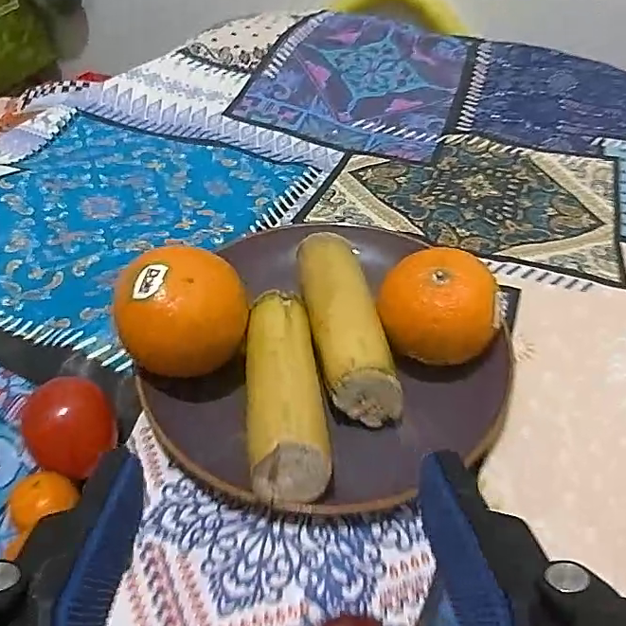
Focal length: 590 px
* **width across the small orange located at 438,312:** 0.060 m.
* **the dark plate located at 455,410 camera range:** 0.277 m.
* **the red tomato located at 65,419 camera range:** 0.253 m.
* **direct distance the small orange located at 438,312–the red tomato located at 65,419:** 0.182 m.
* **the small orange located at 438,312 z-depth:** 0.274 m.
